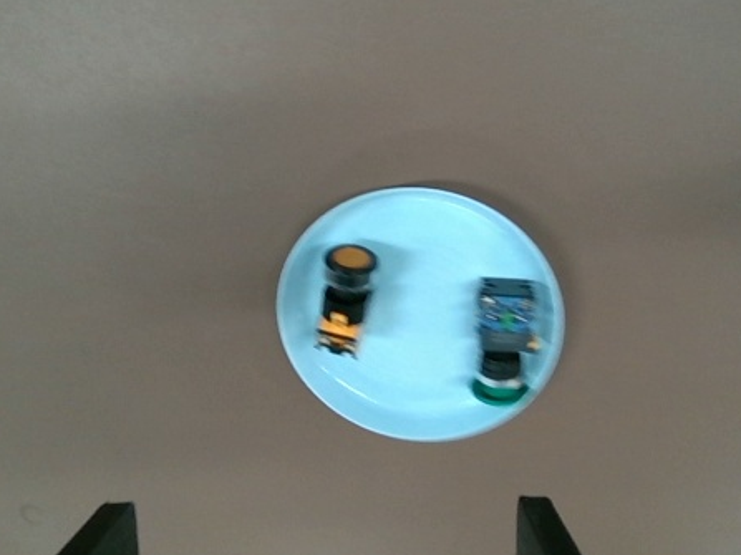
sideways offset of the plate at 415,405 from fingertips: 1.6 inches right
gripper advance to level with the plate at 415,405: 11.7 inches
